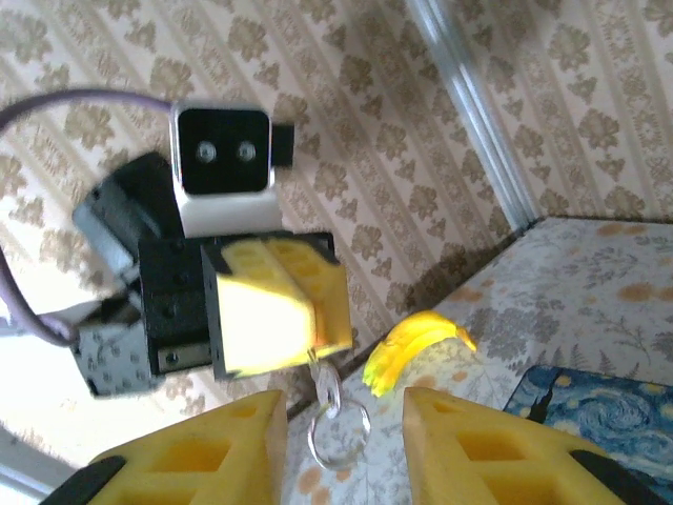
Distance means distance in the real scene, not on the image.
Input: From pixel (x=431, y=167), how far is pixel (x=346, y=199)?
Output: Approximately 0.191 metres
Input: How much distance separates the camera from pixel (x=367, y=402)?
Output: Approximately 0.630 metres
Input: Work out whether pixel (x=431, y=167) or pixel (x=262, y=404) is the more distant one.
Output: Pixel (x=431, y=167)
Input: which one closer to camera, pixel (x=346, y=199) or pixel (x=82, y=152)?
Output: Pixel (x=82, y=152)
